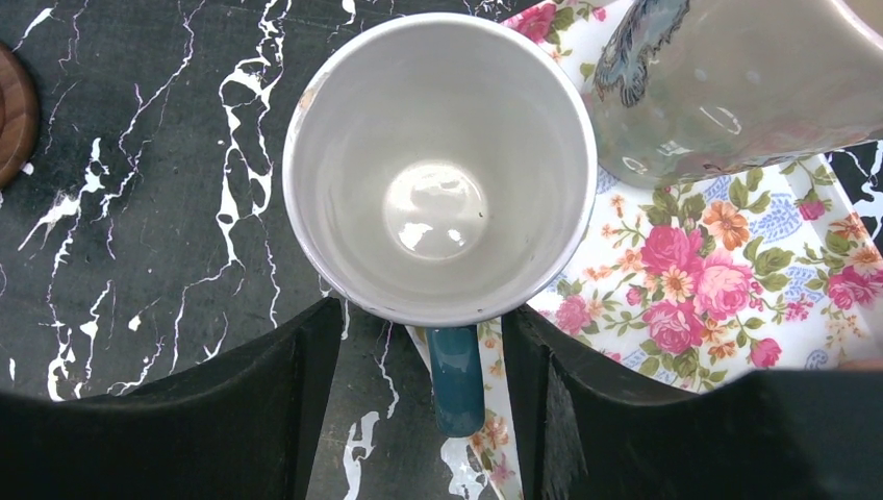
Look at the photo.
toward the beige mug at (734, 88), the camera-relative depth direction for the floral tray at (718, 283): closer
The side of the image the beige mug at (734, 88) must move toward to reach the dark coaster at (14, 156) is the left.
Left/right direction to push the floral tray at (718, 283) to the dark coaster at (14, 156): left.
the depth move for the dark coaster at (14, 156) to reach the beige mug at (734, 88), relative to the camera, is closer
